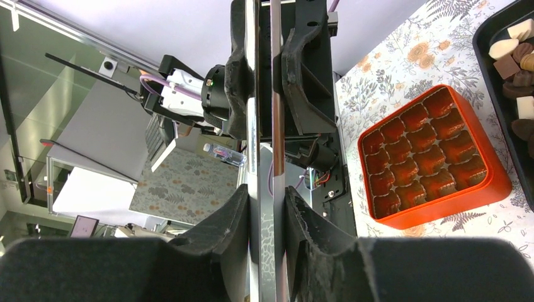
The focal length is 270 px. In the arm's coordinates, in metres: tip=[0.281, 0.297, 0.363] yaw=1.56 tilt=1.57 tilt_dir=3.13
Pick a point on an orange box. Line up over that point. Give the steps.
Orange box: at (479, 187)
Where the gripper would land: (533, 286)
Offset right in the image: about 0.017 m, after correcting for the viewing angle (in raw pixels, the point is left of the landing spot)
Offset up in the image: about 0.100 m
Image right, in the arm's axes = (cos(yaw), sin(yaw)) = (cos(1.56), sin(1.56)) = (0.011, 1.000)
Image up, in the arm's axes = (-sin(yaw), cos(yaw)) = (-1.000, 0.011)
Move = offset right * image right + offset up * image up = 0.017 * (0.011, 1.000) + 0.100 * (-1.000, 0.011) = (-0.100, 0.018) m
Goal = tip + move = (0.281, 0.297) + (-0.100, 0.018) = (0.181, 0.315) m
Length of the move = sqrt((-0.100)^2 + 0.018^2) = 0.102 m
Lined up to begin with (within 0.02 m)? 0.102 >= 0.02, so no
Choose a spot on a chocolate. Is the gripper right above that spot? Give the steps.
Chocolate: at (507, 67)
Where the gripper would land: (533, 286)
Offset right in the image: about 0.115 m, after correcting for the viewing angle (in raw pixels, the point is left of the landing spot)
Offset up in the image: about 0.263 m
Image right, in the arm's axes = (cos(yaw), sin(yaw)) = (cos(1.56), sin(1.56)) = (0.011, 1.000)
Image up, in the arm's axes = (-sin(yaw), cos(yaw)) = (-1.000, 0.011)
Move = offset right * image right + offset up * image up = 0.115 * (0.011, 1.000) + 0.263 * (-1.000, 0.011) = (-0.262, 0.118) m
Goal = tip + move = (0.281, 0.297) + (-0.262, 0.118) = (0.019, 0.415) m
Length of the move = sqrt((-0.262)^2 + 0.118^2) = 0.287 m
Lined up (within 0.02 m)? 0.287 >= 0.02, so no
